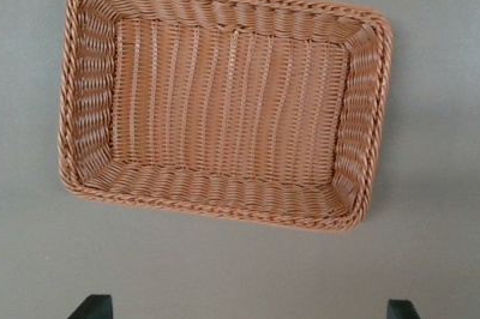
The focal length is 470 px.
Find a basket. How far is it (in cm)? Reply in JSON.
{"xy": [219, 101], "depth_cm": 55.4}
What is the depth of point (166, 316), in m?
0.598
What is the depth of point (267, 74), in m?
0.549
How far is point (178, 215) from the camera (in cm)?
57.9
